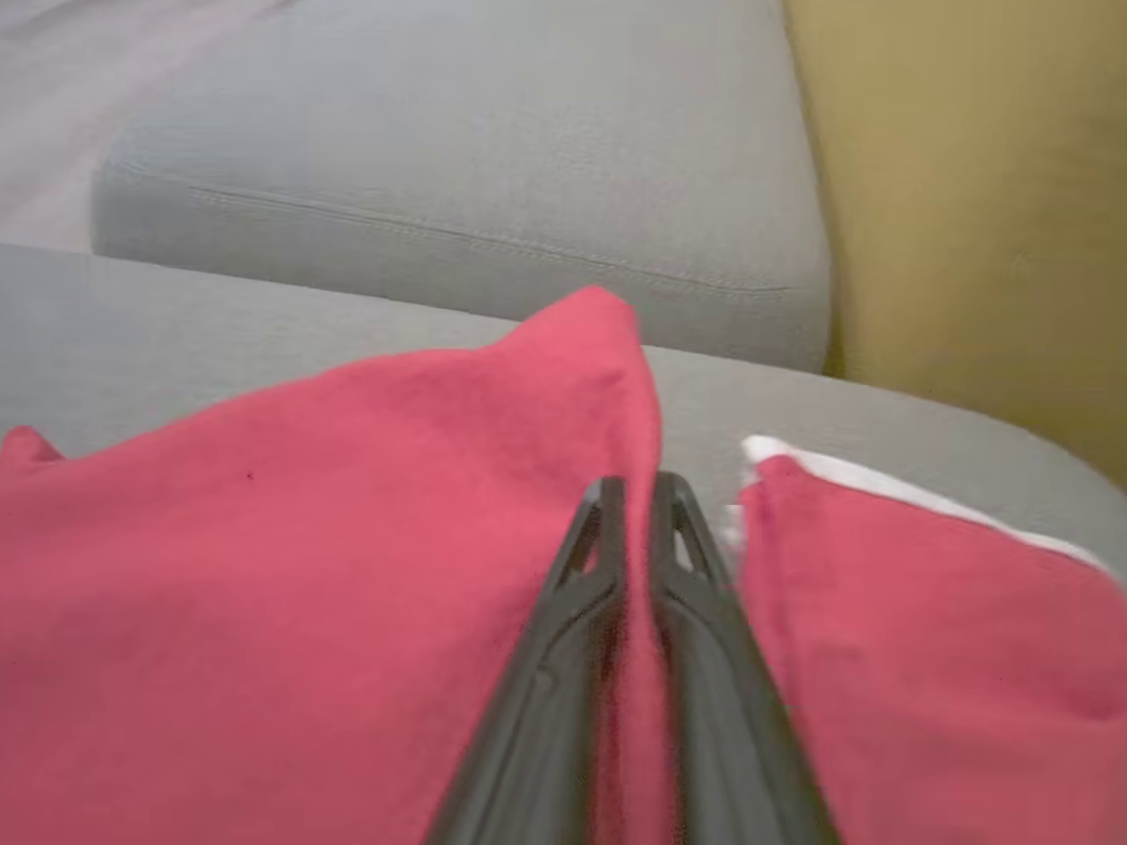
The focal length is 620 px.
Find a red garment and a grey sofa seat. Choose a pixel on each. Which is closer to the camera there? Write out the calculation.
Red garment: at (970, 665), depth ≈ 16.4 cm
Grey sofa seat: at (497, 134), depth ≈ 43.6 cm
Compare the depths: 16.4 < 43.6
Closer: red garment
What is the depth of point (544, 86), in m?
0.483
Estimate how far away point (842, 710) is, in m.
0.147
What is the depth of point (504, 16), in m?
0.561
